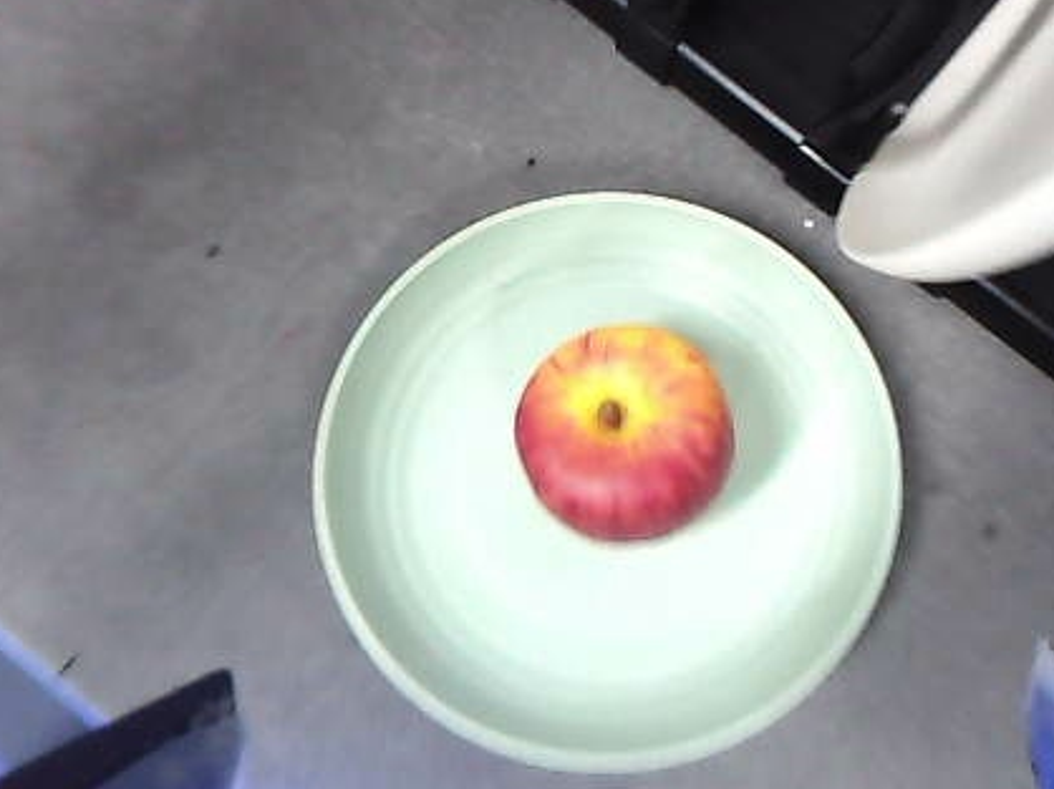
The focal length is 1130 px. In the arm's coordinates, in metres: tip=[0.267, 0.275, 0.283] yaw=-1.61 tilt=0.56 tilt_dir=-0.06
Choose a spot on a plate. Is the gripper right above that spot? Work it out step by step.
Plate: at (568, 651)
Where the gripper would land: (630, 701)
Error right in the picture: about -0.023 m
Error up in the picture: about 0.017 m
Picture right, in the arm's axes = (cos(yaw), sin(yaw)) = (cos(-1.61), sin(-1.61)) = (-0.039, -0.999)
Picture up, in the arm's axes = (-sin(yaw), cos(yaw)) = (0.999, -0.039)
Move = error right * picture right + error up * picture up = -0.023 * (-0.039, -0.999) + 0.017 * (0.999, -0.039) = (0.018, 0.022) m
Target = tip + move = (0.267, 0.275) + (0.018, 0.022) = (0.285, 0.297) m
Length of the move = sqrt(0.018^2 + 0.022^2) = 0.028 m
Lined up (within 0.02 m)? 0.028 >= 0.02, so no
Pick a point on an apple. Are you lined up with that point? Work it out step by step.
Apple: at (624, 427)
Where the gripper would land: (630, 701)
Error right in the picture: about -0.004 m
Error up in the picture: about 0.081 m
Picture right, in the arm's axes = (cos(yaw), sin(yaw)) = (cos(-1.61), sin(-1.61)) = (-0.039, -0.999)
Picture up, in the arm's axes = (-sin(yaw), cos(yaw)) = (0.999, -0.039)
Move = error right * picture right + error up * picture up = -0.004 * (-0.039, -0.999) + 0.081 * (0.999, -0.039) = (0.081, 0.001) m
Target = tip + move = (0.267, 0.275) + (0.081, 0.001) = (0.348, 0.276) m
Length of the move = sqrt(0.081^2 + 0.001^2) = 0.081 m
Lined up (within 0.02 m)? 0.081 >= 0.02, so no
